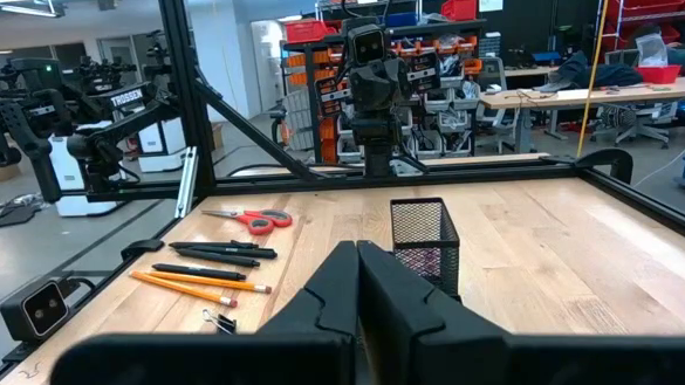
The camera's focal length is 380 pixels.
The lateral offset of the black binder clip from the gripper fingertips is 10.4 cm to the left.
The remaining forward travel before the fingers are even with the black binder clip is 21.4 cm.
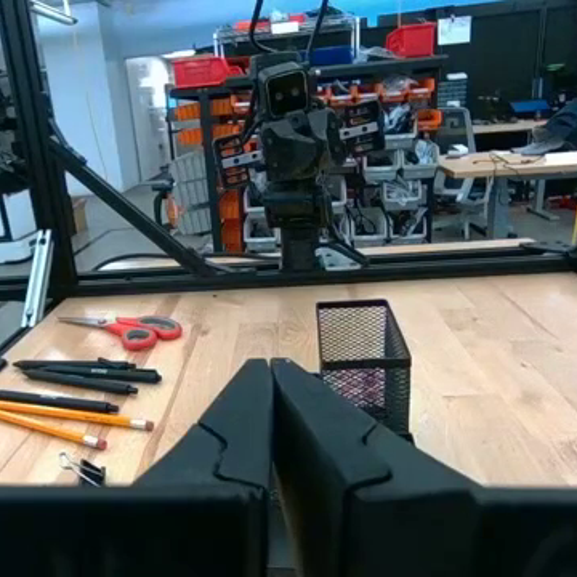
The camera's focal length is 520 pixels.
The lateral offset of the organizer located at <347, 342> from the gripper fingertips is 8.7 cm to the right.
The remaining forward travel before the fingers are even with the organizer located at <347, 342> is 25.3 cm.
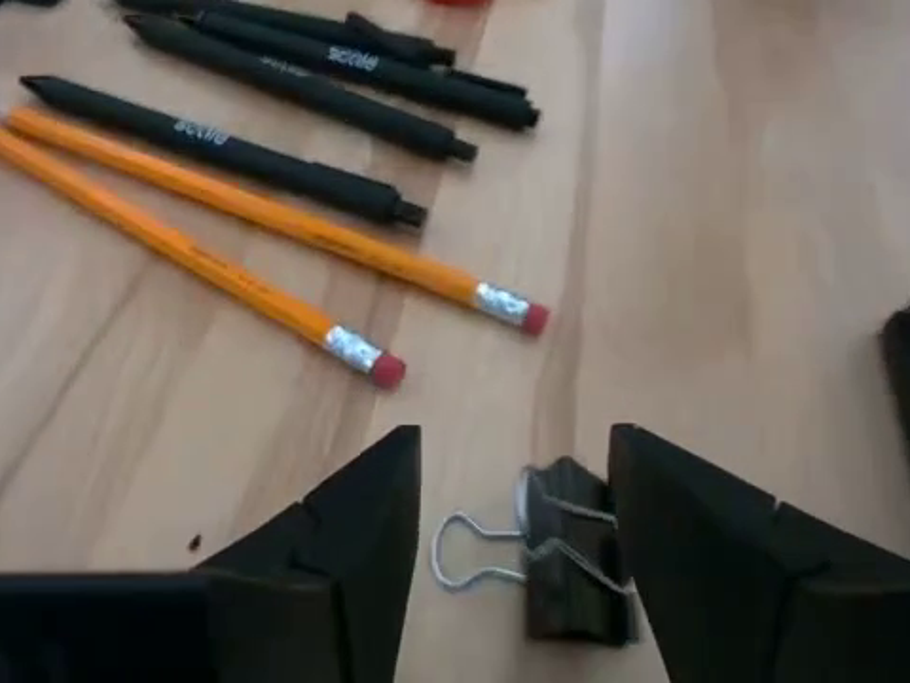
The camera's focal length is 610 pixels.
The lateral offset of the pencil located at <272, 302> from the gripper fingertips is 5.7 cm to the left.
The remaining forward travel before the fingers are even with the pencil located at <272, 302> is 5.3 cm.
